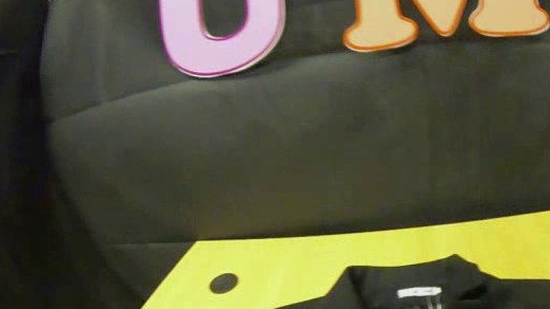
### Check whether pixel (263,38) lies at a greater depth than pixel (211,160). Return a boolean.
false

### distance from camera to pixel (210,132)?
~58.0 centimeters

### Please compute the straight-line distance between pixel (544,53) and pixel (210,132).
~55.3 centimeters

### the depth at pixel (544,53)?
~34.8 centimeters

